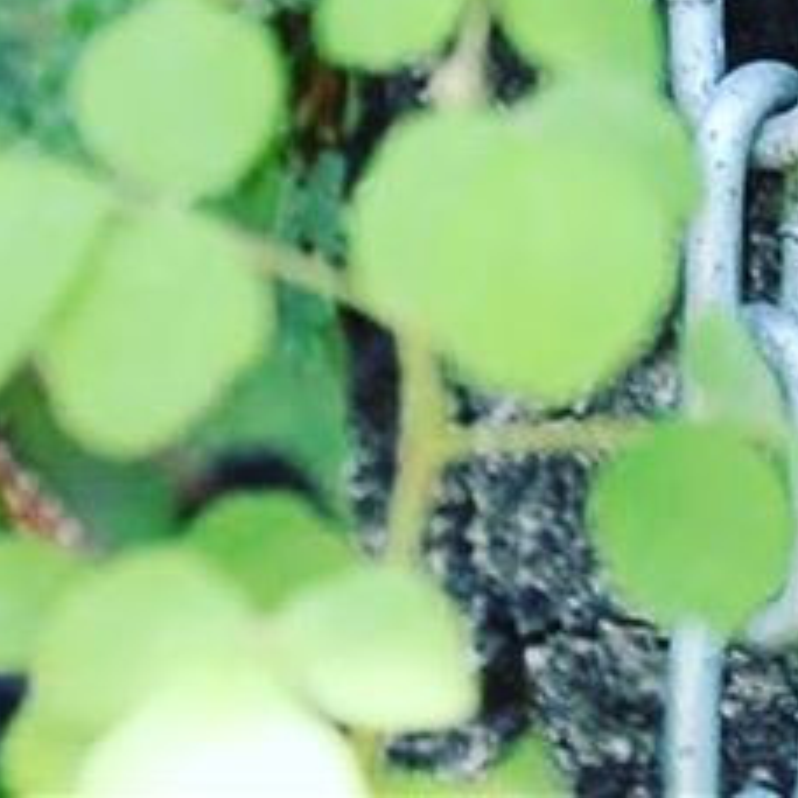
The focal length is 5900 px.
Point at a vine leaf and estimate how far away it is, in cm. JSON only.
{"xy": [516, 250], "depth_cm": 54.5}
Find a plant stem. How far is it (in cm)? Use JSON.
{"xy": [418, 446], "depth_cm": 58.5}
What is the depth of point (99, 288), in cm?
55.9
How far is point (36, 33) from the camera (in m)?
0.878
